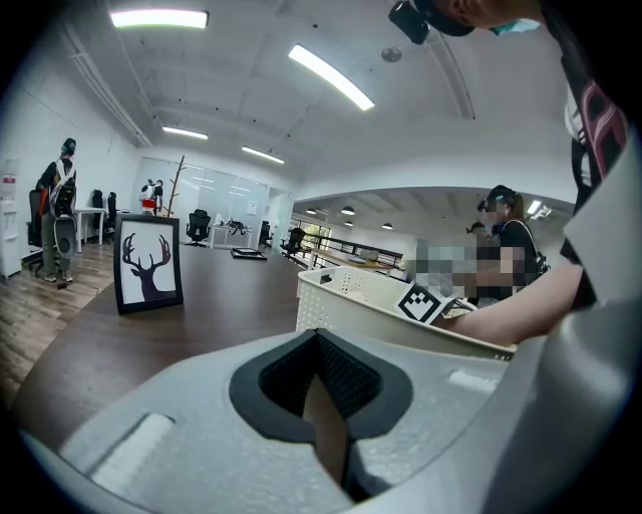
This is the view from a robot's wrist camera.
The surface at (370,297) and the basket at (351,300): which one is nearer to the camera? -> The basket at (351,300)
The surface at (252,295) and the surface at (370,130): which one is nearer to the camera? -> The surface at (252,295)
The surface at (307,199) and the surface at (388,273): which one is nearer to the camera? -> The surface at (388,273)
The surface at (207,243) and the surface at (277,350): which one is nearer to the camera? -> The surface at (277,350)
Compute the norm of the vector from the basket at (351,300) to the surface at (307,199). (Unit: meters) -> Approximately 4.96 meters
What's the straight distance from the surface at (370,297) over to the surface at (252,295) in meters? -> Approximately 0.35 meters
